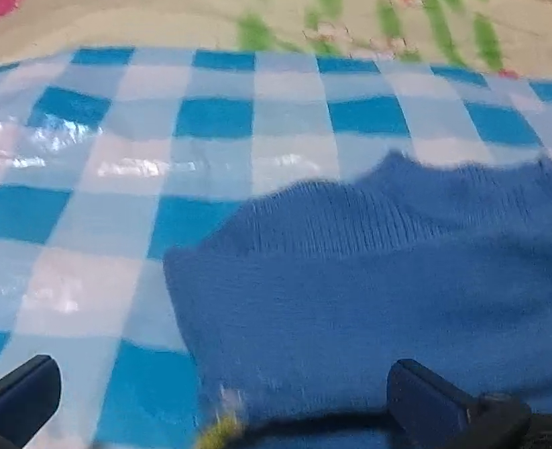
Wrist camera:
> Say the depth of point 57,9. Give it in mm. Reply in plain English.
The camera sees point 57,9 at a depth of 606 mm.
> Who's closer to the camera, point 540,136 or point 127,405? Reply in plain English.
For point 540,136 versus point 127,405, closer to the camera is point 127,405.
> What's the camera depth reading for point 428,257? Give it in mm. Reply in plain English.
The range from the camera to point 428,257 is 229 mm.
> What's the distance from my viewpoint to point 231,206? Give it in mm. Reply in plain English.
From the viewpoint of this photo, point 231,206 is 283 mm away.
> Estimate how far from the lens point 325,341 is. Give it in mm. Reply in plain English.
Point 325,341 lies at roughly 196 mm from the camera.
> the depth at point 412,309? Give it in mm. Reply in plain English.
The distance from the camera to point 412,309 is 207 mm.
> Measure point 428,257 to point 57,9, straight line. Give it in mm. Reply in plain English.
From point 428,257 to point 57,9 it is 617 mm.
